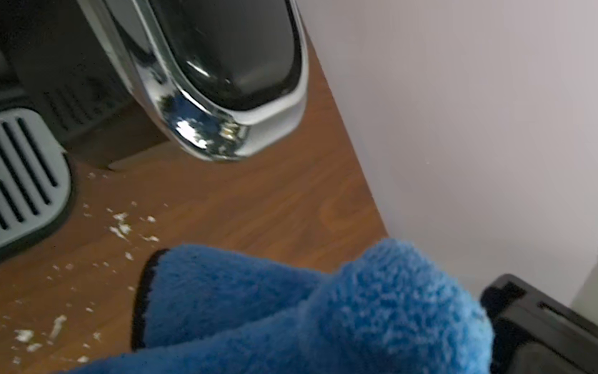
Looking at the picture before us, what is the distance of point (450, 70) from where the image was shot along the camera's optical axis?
60.5 centimetres

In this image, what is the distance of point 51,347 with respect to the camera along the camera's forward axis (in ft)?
1.160

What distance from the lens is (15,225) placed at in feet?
1.095

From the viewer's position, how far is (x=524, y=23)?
21.18 inches

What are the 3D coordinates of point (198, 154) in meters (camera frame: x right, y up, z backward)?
(-0.034, 0.012, -0.186)

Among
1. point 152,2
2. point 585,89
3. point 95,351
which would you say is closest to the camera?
point 152,2

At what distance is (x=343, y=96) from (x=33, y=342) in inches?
18.43

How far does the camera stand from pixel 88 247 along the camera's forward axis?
38.7 centimetres

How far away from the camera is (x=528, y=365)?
129mm

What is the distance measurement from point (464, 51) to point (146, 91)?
1.681ft

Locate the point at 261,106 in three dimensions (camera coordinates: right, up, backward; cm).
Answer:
(-1.4, 3.1, -20.2)

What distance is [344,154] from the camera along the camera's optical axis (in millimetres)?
673

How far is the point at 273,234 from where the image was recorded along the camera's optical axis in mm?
528

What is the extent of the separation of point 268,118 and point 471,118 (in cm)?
47.4

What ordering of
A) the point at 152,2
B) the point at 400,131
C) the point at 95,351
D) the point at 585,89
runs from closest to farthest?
the point at 152,2 < the point at 95,351 < the point at 585,89 < the point at 400,131

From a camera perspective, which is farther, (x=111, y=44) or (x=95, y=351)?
(x=95, y=351)

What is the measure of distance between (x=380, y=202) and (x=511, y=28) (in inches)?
11.90

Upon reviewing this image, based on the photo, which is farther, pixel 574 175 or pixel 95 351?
pixel 574 175

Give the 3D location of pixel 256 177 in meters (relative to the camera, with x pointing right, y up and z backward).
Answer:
(-0.039, 0.011, -0.529)

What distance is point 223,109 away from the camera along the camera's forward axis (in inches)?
7.34

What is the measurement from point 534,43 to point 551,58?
28 millimetres

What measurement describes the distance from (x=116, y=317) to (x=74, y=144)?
0.181 m
